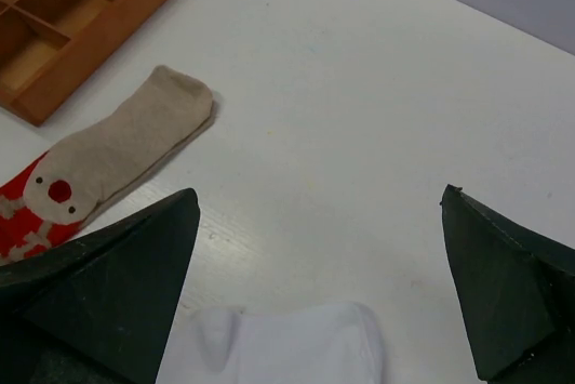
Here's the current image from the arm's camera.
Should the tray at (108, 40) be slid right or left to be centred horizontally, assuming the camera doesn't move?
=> right
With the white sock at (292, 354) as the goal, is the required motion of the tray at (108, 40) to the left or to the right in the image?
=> right
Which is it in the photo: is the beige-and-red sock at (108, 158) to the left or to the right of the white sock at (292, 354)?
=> left
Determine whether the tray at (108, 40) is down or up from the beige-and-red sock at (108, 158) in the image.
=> up
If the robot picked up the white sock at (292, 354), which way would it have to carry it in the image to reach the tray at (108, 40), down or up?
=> up
